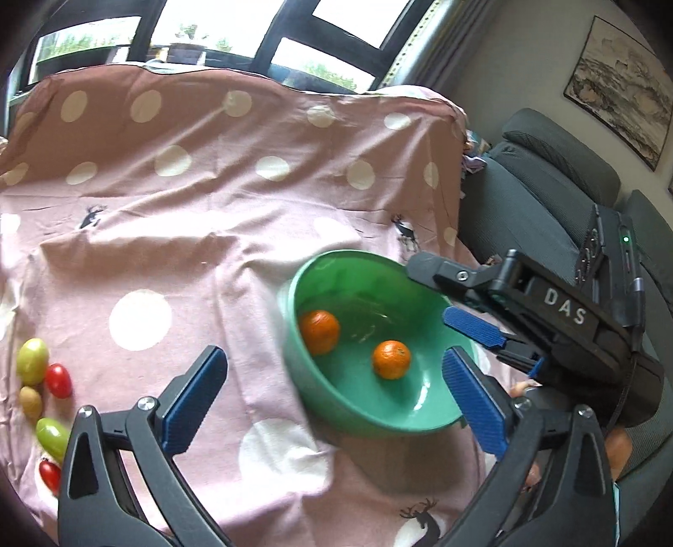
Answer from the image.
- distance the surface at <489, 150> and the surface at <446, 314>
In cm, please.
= 105.9
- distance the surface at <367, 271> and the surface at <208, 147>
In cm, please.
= 37.5
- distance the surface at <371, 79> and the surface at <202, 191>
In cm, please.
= 134.0
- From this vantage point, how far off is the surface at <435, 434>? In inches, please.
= 9.4
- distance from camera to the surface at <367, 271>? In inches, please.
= 12.2
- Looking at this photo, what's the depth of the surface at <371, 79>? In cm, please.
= 116.4
